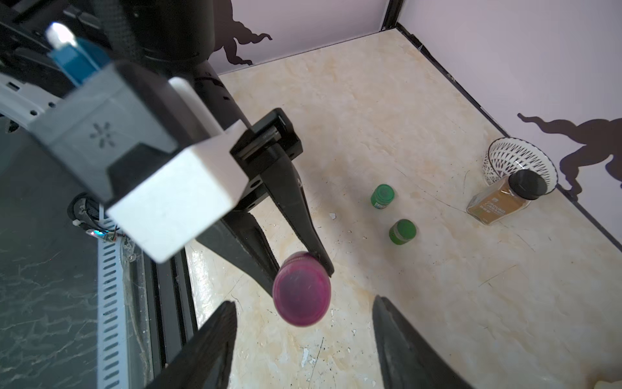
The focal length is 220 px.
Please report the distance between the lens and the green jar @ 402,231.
356 millimetres
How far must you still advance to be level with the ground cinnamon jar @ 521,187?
229 millimetres
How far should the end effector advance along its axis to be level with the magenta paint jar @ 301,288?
23 millimetres
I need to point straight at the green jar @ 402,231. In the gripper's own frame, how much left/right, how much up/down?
right by 160 millimetres, down by 131 millimetres
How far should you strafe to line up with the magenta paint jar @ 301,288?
left by 2 millimetres
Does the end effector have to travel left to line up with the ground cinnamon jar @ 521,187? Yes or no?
no
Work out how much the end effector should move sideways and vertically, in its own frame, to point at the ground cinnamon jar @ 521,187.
right by 321 millimetres, down by 56 millimetres
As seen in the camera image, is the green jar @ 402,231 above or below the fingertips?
above
